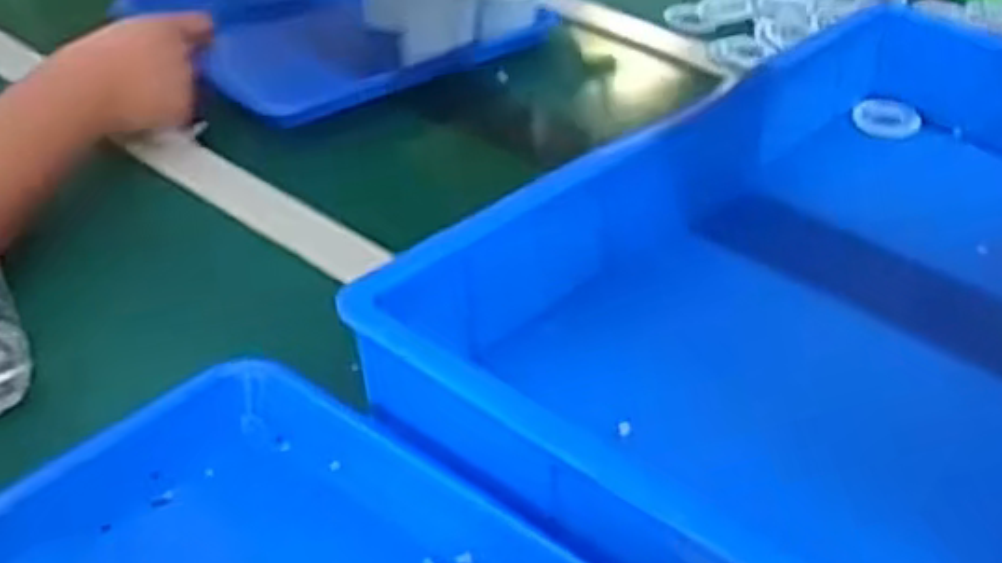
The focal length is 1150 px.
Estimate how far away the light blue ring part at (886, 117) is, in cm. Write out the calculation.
Opposite edges: (850, 115), (922, 123)
Physical size ≈ 6.3 cm
Apparent size = √((922 − 850)² + (123 − 115)²) = 72 px
Distance from the camera = focal length × physical size / apparent size = 1150 × 6.3 / 72 = 100.6 cm
